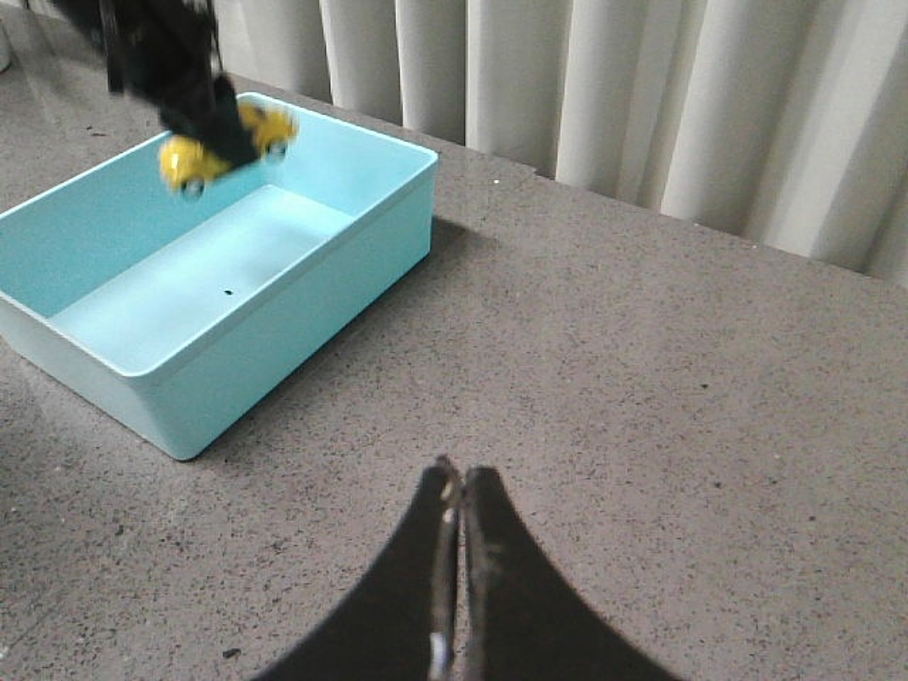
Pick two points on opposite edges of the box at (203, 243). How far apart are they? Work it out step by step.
Physical size ≈ 32.2 cm
Opposite edges: (51, 376), (343, 122)
Size in pixels = √((343 - 51)² + (376 - 122)²) = 387 px
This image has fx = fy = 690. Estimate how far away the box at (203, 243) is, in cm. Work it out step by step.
Depth = focal length · physical size / size in pixels = 690 · 32.2 / 387 = 57.4 cm
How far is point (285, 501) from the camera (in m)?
0.466
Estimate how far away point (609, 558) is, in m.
0.432
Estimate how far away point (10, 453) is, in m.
0.500
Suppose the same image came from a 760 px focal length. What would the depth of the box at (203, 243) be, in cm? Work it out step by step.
Depth = focal length · physical size / size in pixels = 760 · 32.2 / 387 = 63.2 cm
